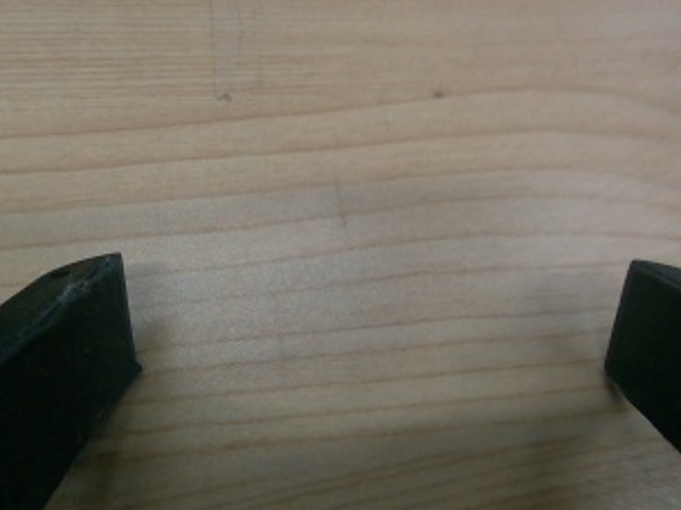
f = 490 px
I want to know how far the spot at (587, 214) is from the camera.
Approximately 11.6 cm
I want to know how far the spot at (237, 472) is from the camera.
Approximately 8.8 cm
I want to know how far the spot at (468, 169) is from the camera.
Approximately 11.9 cm
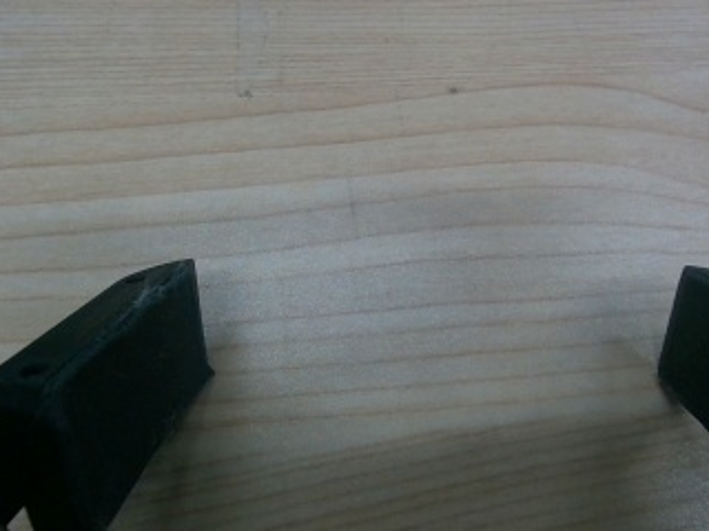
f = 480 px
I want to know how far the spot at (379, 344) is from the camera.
Approximately 10.0 cm
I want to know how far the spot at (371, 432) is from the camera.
Approximately 9.3 cm
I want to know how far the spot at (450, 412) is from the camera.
Approximately 9.4 cm
